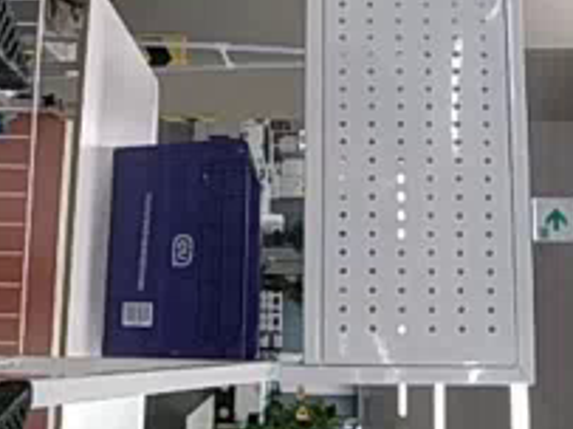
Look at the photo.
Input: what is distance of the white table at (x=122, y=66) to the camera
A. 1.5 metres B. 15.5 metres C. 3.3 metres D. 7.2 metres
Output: A
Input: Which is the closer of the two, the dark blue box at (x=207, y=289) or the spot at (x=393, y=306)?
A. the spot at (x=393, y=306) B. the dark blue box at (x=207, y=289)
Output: A
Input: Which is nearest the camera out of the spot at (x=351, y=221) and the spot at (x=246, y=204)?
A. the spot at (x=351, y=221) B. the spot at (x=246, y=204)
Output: A
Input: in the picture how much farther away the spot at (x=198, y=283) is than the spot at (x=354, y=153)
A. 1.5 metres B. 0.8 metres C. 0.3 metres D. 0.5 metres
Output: B
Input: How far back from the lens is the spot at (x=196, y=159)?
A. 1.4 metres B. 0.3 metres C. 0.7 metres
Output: A
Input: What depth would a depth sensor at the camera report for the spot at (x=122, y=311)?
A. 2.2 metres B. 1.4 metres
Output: B
